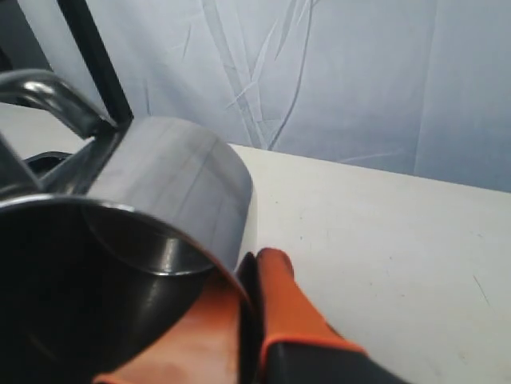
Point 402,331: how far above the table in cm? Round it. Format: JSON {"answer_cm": 0}
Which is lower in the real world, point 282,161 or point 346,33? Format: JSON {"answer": "point 282,161"}
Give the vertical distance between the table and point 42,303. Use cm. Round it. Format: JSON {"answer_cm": 25}
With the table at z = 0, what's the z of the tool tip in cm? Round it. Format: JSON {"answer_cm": 25}
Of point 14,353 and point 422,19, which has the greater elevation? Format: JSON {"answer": "point 14,353"}
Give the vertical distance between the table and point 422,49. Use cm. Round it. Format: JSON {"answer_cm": 13}
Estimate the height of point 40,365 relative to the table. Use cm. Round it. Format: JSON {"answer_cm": 24}
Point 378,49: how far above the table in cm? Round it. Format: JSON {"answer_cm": 13}
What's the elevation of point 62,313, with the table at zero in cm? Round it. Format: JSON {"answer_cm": 24}
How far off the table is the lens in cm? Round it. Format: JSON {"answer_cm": 36}
